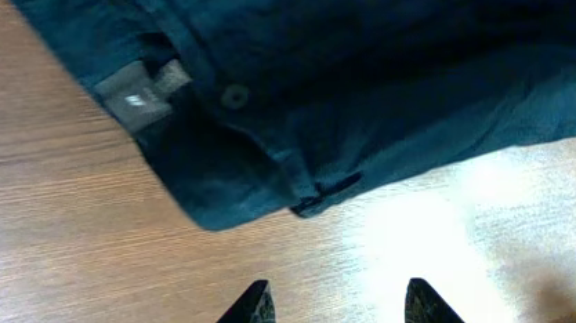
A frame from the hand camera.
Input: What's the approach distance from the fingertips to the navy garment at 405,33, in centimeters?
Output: Estimated 24.5 cm.
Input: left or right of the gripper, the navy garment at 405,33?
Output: Going by the photo, right.
